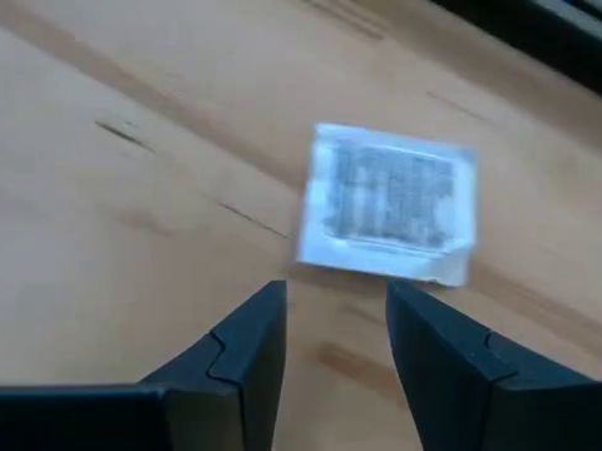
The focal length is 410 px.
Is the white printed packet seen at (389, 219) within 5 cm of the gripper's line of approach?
yep
